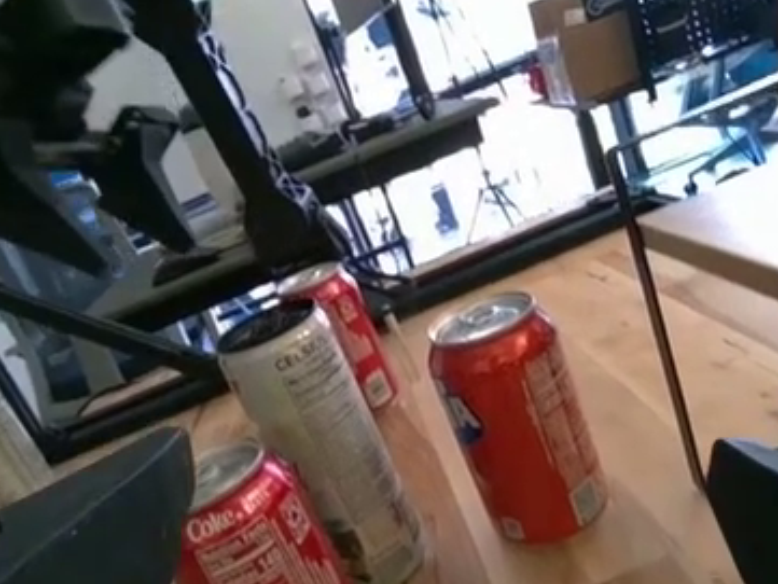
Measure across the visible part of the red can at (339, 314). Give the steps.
Real span: about 12.5 cm
Endpoints: (303, 270), (398, 387)
Apparent span = sqrt((398 - 303)^2 + (387 - 270)^2) = 151 px
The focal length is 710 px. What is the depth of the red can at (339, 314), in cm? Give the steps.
Distance from the camera = focal length * real span / apparent span = 710 * 12.5 / 151 = 58.8 cm
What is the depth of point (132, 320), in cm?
113.3
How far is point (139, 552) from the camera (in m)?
0.087
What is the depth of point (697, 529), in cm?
33.7
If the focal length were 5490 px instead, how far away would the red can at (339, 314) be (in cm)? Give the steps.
Distance from the camera = focal length * real span / apparent span = 5490 * 12.5 / 151 = 454.5 cm
